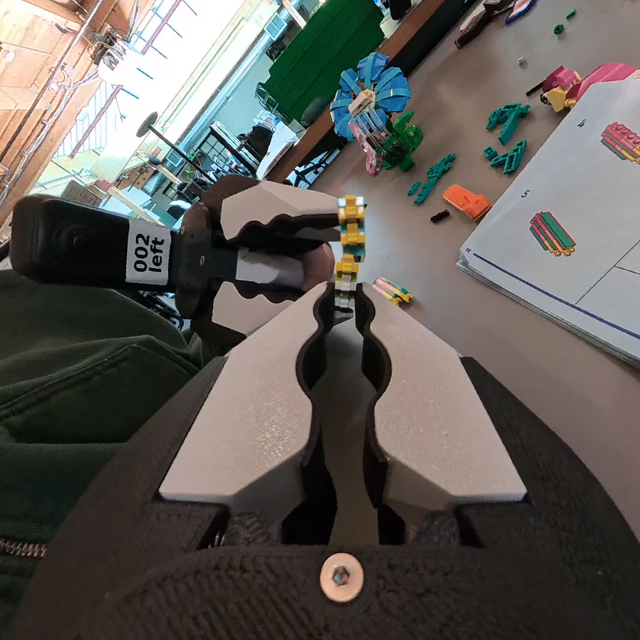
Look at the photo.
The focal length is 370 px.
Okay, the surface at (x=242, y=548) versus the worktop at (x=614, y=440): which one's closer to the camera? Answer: the surface at (x=242, y=548)
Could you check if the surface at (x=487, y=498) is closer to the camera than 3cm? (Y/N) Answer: N
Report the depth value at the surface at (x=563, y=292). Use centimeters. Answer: 17.1cm
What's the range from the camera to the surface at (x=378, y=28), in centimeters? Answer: 79.8cm
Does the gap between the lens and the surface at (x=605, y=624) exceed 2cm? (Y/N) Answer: Y
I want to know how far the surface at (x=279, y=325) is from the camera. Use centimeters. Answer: 11.0cm
